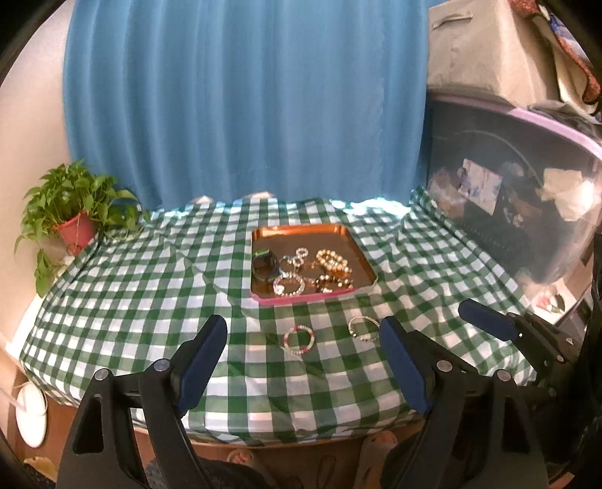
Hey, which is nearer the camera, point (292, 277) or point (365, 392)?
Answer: point (365, 392)
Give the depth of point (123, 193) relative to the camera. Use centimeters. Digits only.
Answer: 54.7
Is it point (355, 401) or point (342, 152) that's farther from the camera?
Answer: point (342, 152)
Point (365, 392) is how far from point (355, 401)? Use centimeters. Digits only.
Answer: 2.0
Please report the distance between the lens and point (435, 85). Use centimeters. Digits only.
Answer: 44.5
